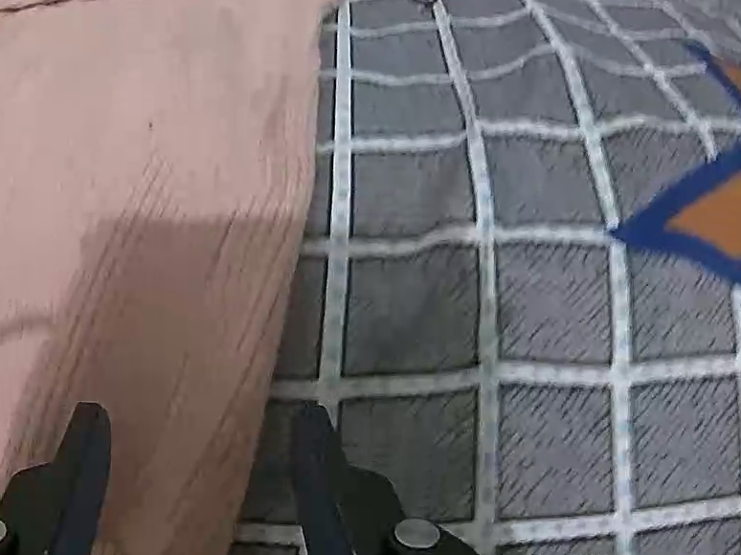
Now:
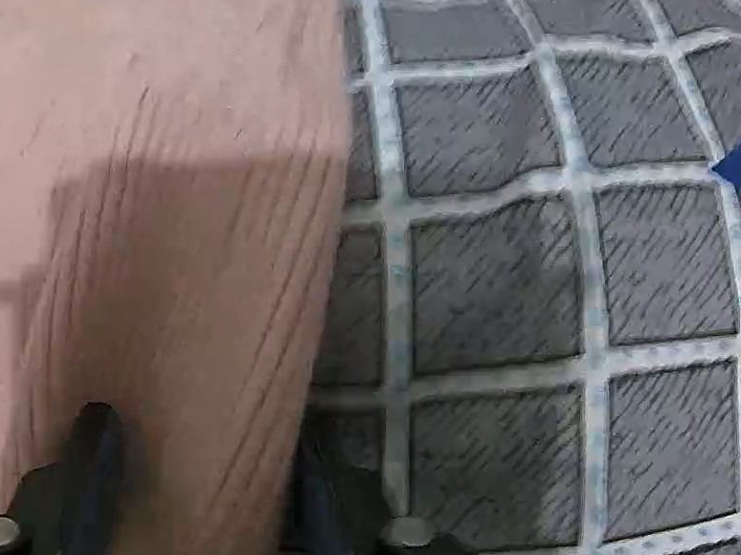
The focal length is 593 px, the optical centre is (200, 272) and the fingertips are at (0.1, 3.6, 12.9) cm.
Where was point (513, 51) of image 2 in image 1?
[453, 128]
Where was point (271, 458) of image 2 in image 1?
[236, 450]
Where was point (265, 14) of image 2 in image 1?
[258, 79]
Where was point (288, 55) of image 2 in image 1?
[271, 121]
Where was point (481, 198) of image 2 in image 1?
[407, 242]
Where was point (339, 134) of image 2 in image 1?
[303, 187]
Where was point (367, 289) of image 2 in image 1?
[310, 304]
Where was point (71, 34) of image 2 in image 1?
[94, 77]
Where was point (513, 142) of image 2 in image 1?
[438, 201]
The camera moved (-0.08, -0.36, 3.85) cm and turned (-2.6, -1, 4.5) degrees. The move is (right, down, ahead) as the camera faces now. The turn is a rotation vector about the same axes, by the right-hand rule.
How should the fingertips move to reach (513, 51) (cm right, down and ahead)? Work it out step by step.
Same point in image 1: (453, 128)
Lens distortion: too large to triangulate
Depth ≈ 12.4 cm
Right of the camera ≈ 7.7 cm
Down from the camera ≈ -5.5 cm
From the fingertips = (right, down, depth) − fingertips = (7.7, -5.5, 12.4) − (0.1, 3.6, 12.9) = (7.6, -9.1, -0.5) cm
If I closed now, would that point be between the fingertips? no
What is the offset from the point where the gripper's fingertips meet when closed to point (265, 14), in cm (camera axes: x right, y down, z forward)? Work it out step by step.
Same point in image 1: (258, 79)
Lens distortion: too large to triangulate
Depth ≈ 15.7 cm
Right of the camera ≈ 1.9 cm
Down from the camera ≈ -7.4 cm
From the fingertips = (right, down, depth) − fingertips = (1.9, -7.4, 15.7) − (0.1, 3.6, 12.9) = (1.8, -11.0, 2.8) cm
If I closed now, would that point be between the fingertips? no
